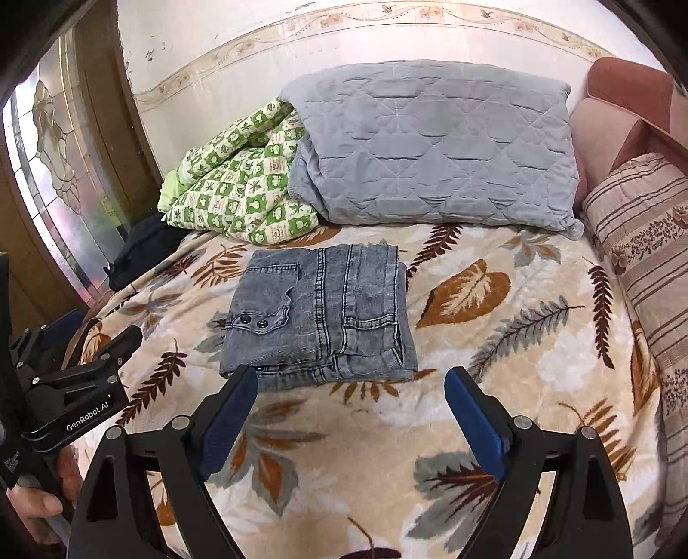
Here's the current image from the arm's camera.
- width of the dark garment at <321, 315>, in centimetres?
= 22.1
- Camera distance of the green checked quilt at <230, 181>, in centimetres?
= 51.2
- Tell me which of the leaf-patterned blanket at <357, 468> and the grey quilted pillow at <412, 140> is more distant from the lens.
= grey quilted pillow
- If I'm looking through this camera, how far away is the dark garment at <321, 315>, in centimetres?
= 30.7
